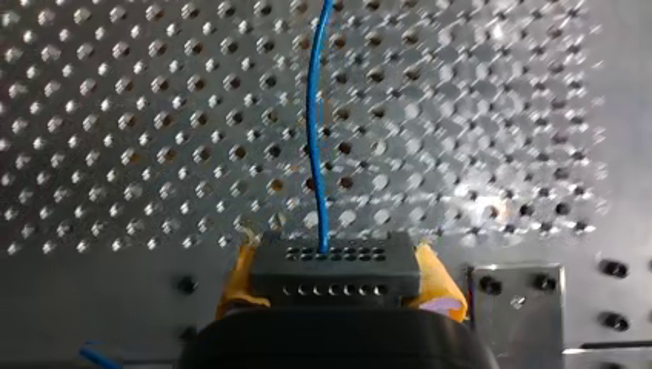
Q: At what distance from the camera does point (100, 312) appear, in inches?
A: 10.4 inches
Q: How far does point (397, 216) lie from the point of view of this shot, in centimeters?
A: 26.1 centimeters
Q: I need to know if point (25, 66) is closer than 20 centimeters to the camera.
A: no
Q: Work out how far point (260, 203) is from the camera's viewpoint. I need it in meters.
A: 0.262 meters
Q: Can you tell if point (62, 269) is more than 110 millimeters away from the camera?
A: yes
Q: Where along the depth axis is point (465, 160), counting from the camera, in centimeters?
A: 26.0 centimeters
